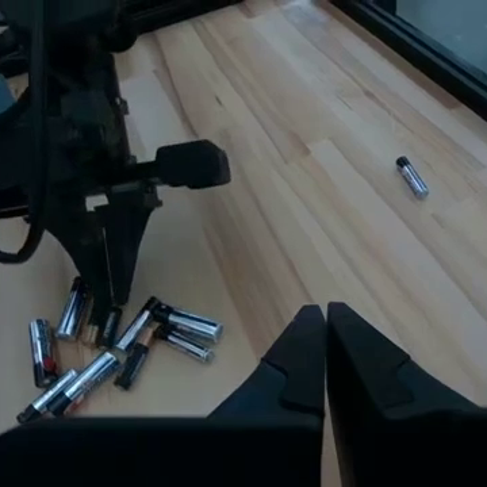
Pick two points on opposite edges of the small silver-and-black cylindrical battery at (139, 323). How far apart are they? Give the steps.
Real span ≈ 4.1 cm
Edge pixels: (120, 349), (158, 299)
Apparent span = √((158 − 120)² + (349 − 299)²) = 63 px
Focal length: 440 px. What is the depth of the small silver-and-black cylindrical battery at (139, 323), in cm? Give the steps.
Distance = focal length × real span ÷ apparent span = 440 × 4.1 ÷ 63 = 28.6 cm
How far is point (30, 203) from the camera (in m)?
0.24
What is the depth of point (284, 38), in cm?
53.7
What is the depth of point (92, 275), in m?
0.29
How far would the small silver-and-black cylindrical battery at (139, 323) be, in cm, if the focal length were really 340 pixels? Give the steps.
Distance = focal length × real span ÷ apparent span = 340 × 4.1 ÷ 63 = 22.1 cm
